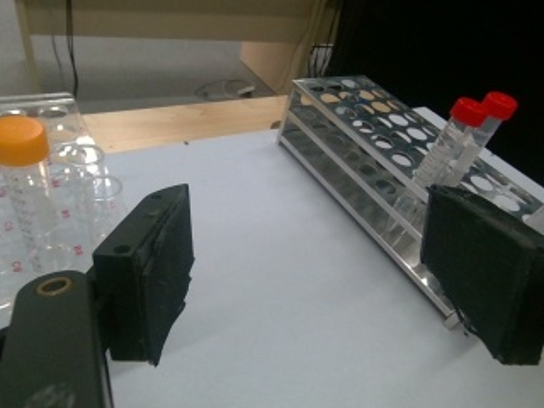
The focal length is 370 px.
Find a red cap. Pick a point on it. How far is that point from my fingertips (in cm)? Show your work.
Where the fingertips would meet: pixel (301, 228), depth ≈ 11.4 cm
Red cap: pixel (470, 113), depth ≈ 23.7 cm
Ahead = object depth − fingertip depth = 23.7 − 11.4 = 12.3 cm
Right of the fingertips ≈ 12.0 cm
Down from the fingertips ≈ -6.6 cm
Straight-line distance = √(ahead² + right² + down²) = √(12.3² + 12.0² + (-6.6)²) = 18.4 cm
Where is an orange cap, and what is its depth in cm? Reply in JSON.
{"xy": [16, 138], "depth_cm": 13.8}
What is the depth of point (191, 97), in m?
1.818
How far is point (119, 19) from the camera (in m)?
1.314
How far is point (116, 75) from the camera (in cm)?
181.7
